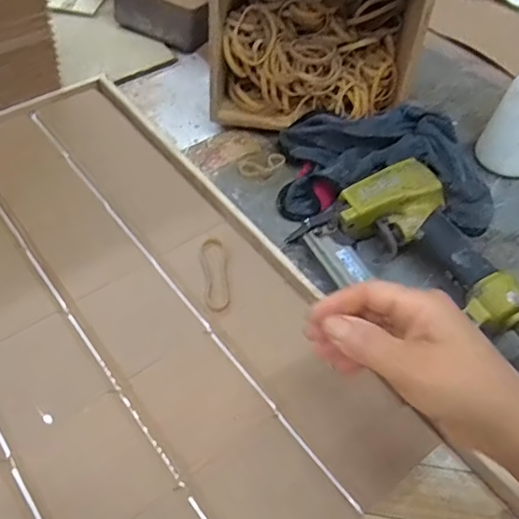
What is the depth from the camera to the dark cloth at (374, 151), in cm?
51.1
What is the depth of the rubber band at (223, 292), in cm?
45.5
